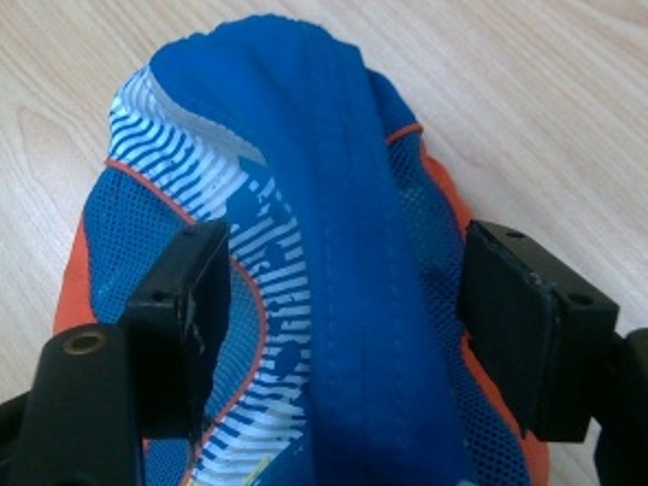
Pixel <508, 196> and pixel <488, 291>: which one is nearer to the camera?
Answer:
Pixel <488, 291> is closer to the camera.
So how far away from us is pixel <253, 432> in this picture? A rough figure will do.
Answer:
I'd say 12 cm.
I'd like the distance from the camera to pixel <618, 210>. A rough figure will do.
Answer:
Depth: 19 cm.
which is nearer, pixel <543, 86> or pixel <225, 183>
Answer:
Pixel <225, 183>, by the look of it.
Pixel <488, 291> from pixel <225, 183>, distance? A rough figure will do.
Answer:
Somewhere around 8 cm.
